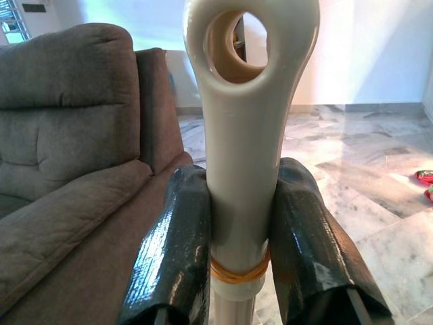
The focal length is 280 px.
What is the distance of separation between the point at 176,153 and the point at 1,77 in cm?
60.0

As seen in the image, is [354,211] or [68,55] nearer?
[68,55]

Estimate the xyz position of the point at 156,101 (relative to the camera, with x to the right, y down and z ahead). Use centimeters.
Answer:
(-20.7, -20.2, 90.4)

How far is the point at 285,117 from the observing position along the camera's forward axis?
2.72 inches

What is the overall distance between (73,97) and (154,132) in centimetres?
25.8

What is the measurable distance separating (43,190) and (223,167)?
3.265 ft

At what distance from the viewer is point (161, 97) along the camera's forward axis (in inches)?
36.12

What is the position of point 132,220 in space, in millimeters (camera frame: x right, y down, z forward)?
(-258, 169, 814)

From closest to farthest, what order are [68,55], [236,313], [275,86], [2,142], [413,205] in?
[275,86], [236,313], [68,55], [2,142], [413,205]

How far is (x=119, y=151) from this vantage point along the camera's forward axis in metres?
0.833

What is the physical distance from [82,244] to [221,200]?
0.682 metres

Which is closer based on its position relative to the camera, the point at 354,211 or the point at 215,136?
the point at 215,136

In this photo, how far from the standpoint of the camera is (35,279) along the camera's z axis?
0.526 metres

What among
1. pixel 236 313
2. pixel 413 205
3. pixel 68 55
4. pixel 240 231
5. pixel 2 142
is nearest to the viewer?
pixel 240 231

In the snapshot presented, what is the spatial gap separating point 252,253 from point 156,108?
0.868 meters

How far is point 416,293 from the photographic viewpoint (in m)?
0.890

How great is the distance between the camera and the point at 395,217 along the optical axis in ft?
3.997

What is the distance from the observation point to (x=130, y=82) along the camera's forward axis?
2.713 feet

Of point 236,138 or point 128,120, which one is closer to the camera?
point 236,138

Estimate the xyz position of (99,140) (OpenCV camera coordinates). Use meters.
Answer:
(-0.357, -0.070, 0.815)

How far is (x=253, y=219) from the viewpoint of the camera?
8.1cm

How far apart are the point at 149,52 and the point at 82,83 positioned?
239 millimetres

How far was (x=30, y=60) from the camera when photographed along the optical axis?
2.687ft
